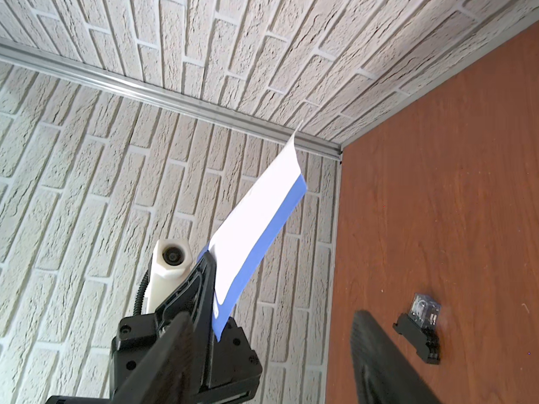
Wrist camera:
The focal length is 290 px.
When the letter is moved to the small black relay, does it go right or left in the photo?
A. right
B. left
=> A
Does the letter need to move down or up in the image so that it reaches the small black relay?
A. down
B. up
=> A
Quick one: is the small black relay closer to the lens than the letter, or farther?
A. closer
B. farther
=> B
